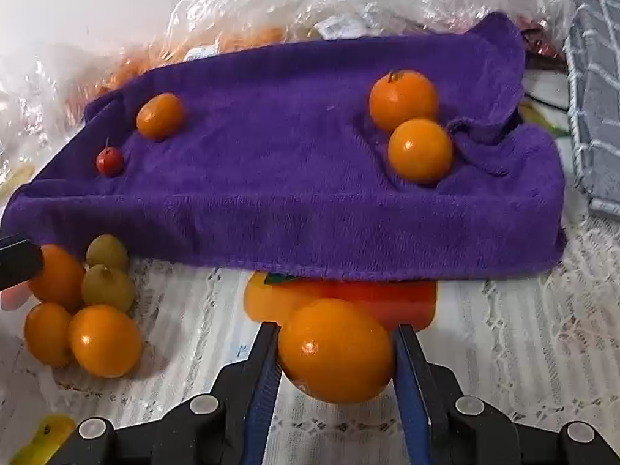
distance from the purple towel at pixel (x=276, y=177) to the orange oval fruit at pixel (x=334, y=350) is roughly 14 centimetres
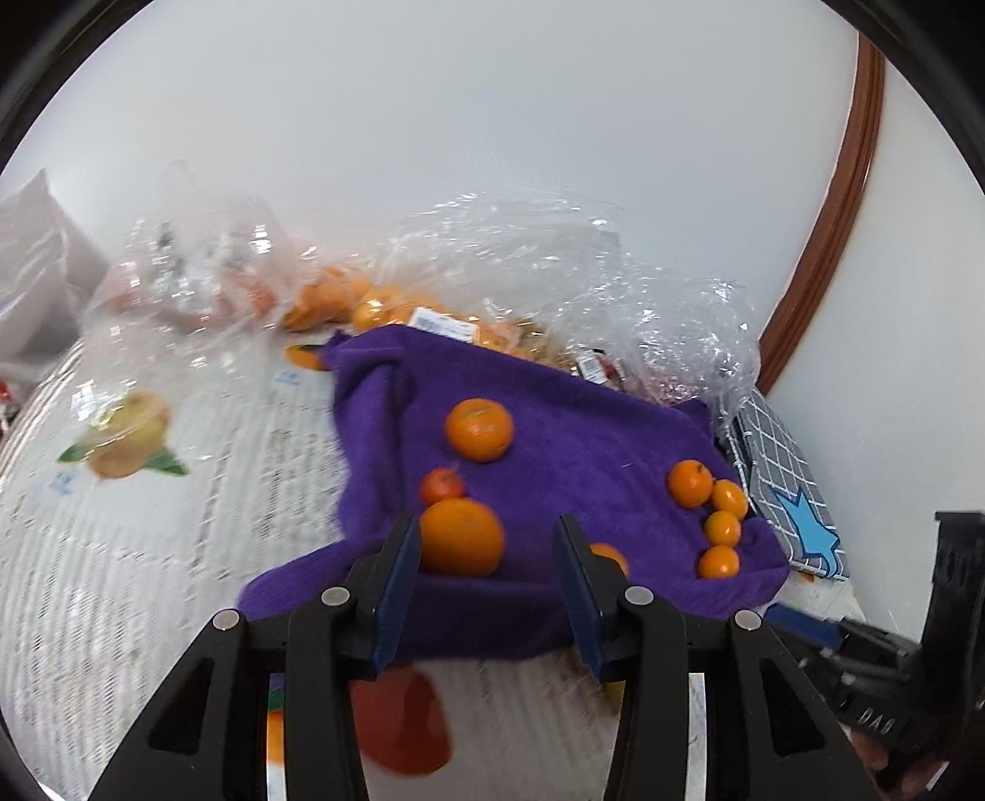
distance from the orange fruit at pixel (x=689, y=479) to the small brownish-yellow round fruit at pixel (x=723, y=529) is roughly 5 centimetres
